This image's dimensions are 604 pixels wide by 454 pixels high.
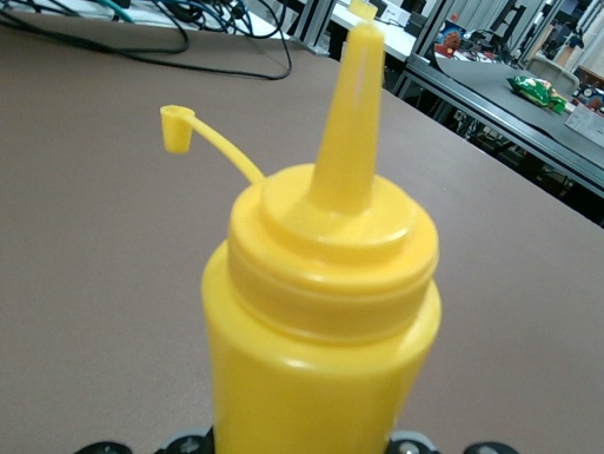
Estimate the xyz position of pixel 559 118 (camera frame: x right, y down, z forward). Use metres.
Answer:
(0.975, -0.411, 1.669)

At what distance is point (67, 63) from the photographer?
43.0 centimetres

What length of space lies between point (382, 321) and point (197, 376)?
168 millimetres

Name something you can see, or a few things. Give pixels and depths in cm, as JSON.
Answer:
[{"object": "bottle", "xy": [319, 351], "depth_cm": 7.3}]

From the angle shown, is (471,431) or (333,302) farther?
(471,431)

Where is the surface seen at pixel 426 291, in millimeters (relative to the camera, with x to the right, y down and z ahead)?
(22, 11, 79)

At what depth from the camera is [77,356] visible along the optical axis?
205 millimetres

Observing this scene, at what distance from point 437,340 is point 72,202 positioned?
0.251m

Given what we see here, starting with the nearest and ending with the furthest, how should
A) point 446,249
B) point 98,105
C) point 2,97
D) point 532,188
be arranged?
point 2,97
point 98,105
point 446,249
point 532,188

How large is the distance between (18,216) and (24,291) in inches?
2.23

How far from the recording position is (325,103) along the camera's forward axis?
2.084ft

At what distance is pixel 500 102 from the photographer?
1395mm

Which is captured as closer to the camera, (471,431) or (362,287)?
(362,287)

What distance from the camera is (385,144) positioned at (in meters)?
0.596

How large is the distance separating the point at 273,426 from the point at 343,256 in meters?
0.036

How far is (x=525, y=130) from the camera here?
1278 mm

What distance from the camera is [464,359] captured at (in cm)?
30.1

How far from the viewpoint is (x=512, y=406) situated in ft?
0.921
